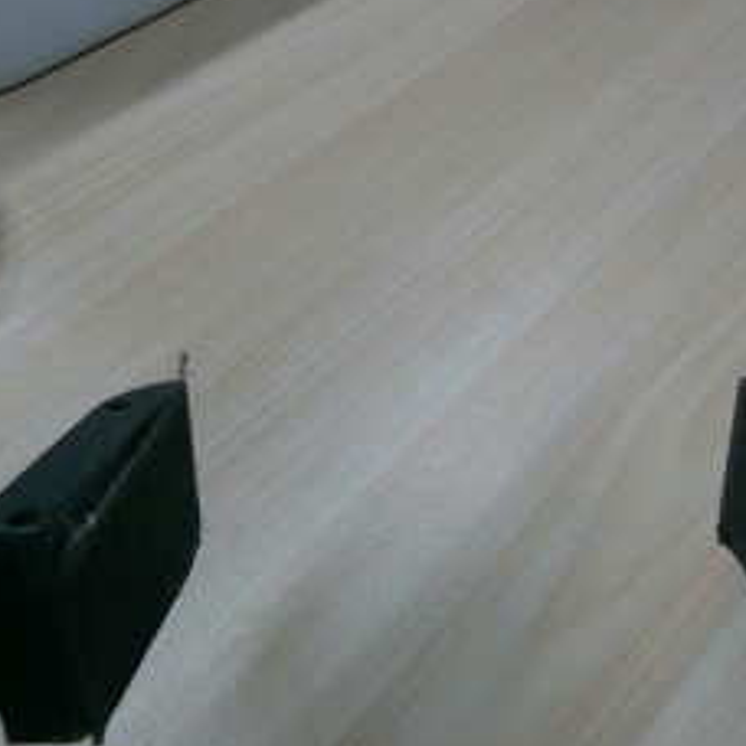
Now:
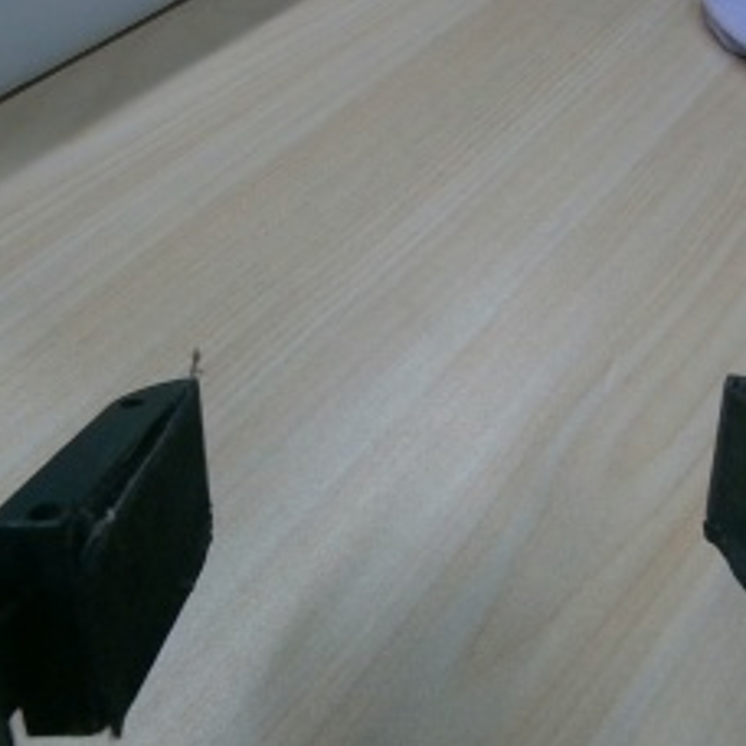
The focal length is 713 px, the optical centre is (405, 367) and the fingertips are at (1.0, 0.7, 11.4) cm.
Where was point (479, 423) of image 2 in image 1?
[554, 393]
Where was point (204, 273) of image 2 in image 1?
[279, 234]
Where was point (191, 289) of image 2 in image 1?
[266, 249]
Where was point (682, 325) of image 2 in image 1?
out of view
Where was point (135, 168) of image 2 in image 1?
[212, 127]
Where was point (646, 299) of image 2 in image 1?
[722, 281]
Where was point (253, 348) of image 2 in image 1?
[330, 308]
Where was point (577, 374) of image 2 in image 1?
[652, 351]
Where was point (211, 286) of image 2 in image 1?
[286, 247]
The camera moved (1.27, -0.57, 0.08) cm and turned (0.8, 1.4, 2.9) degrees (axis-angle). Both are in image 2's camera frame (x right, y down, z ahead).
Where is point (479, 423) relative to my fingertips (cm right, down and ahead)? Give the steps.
Same point in image 1: (554, 393)
Lens distortion: small
Without the rotation = (554, 393) rotated by (-0.8, -1.4, -2.9) degrees = (537, 396)
Parallax in x = 537 − 479 = 58 px
Pixels from centre = 537 − 405 = 132 px
Depth = (focal length × move right − pixels from centre × move ahead) ÷ parallax = (713 × 1.27 − 132 × 0.08) ÷ 58 = (905.51 − 10.56) ÷ 58 = 894.95 ÷ 58 = 15.4 cm
Right of the camera = (x − centre x) × depth ÷ focal length = (479 − 405) × 15.4 ÷ 713 = 1.6 cm
Down from the camera = (y − centre y) × depth ÷ focal length = (423 − 367) × 15.4 ÷ 713 = 1.2 cm
From the fingertips = (right, down, depth) − fingertips = (1.6, 1.2, 15.4) − (1.0, 0.7, 11.4) = (0.6, 0.5, 4.0) cm
Between the fingers? no
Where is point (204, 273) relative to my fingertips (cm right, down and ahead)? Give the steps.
Same point in image 1: (279, 234)
Lens distortion: small
Without the rotation = (279, 234) rotated by (-0.8, -1.4, -2.9) degrees = (255, 251)
Parallax in x = 255 − 204 = 51 px
Pixels from centre = 255 − 405 = -150 px
Depth = (focal length × move right − pixels from centre × move ahead) ÷ parallax = (713 × 1.27 − (-150) × 0.08) ÷ 51 = (905.51 − (-12)) ÷ 51 = 917.51 ÷ 51 = 18.0 cm
Right of the camera = (x − centre x) × depth ÷ focal length = (204 − 405) × 18.0 ÷ 713 = -5.1 cm
Down from the camera = (y − centre y) × depth ÷ focal length = (273 − 367) × 18.0 ÷ 713 = -2.4 cm
From the fingertips = (right, down, depth) − fingertips = (-5.1, -2.4, 18.0) − (1.0, 0.7, 11.4) = (-6.1, -3.1, 6.6) cm
Between the fingers? no
